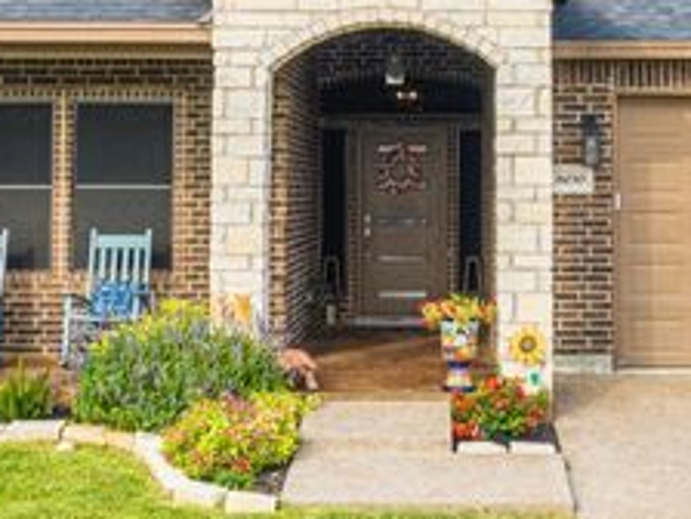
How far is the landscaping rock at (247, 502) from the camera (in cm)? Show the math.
Edge pixels: (224, 502), (278, 504)
Real span: about 29.0 cm
Span in the image = sqrt((278 - 224)^2 + (504 - 502)^2) = 54 px
Focal length: about 1070 px
Distance from the camera = focal length * real span / span in the image = 1070 * 29.0 / 54 = 574.6 cm
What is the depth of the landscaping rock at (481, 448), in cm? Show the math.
Edge pixels: (455, 448), (507, 448)
Real span: about 33.0 cm
Span in the image = 507 - 455 = 52 px
Distance from the camera = focal length * real span / span in the image = 1070 * 33.0 / 52 = 679.0 cm
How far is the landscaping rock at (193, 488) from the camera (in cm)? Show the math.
Edge pixels: (168, 486), (223, 505)
Real span: about 32.0 cm
Span in the image = sqrt((223 - 168)^2 + (505 - 486)^2) = 58 px
Distance from the camera = focal length * real span / span in the image = 1070 * 32.0 / 58 = 590.3 cm
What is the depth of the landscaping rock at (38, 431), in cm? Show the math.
Edge pixels: (7, 431), (62, 431)
Real span: about 36.9 cm
Span in the image = 62 - 7 = 55 px
Distance from the camera = focal length * real span / span in the image = 1070 * 36.9 / 55 = 717.9 cm
